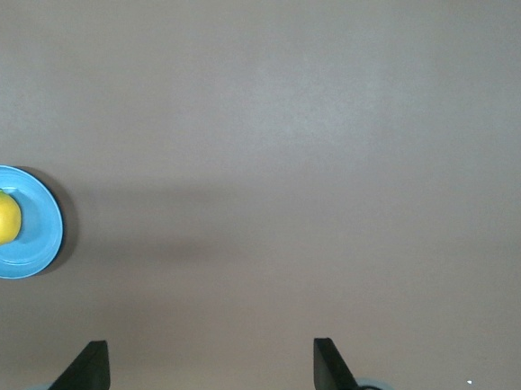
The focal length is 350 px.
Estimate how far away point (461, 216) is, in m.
0.600
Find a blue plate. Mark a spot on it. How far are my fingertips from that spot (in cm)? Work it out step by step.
Where the fingertips would meet: at (212, 343), depth ≈ 16.4 cm
Blue plate: at (15, 260), depth ≈ 61.5 cm
Forward = object depth − fingertip depth = 61.5 − 16.4 = 45.1 cm
Right of the fingertips ≈ -38.0 cm
Down from the fingertips ≈ 1.7 cm
Straight-line distance = √(forward² + right² + down²) = √(45.1² + (-38.0)² + 1.7²) = 59.0 cm
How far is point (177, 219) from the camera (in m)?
0.608
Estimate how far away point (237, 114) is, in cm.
57.0
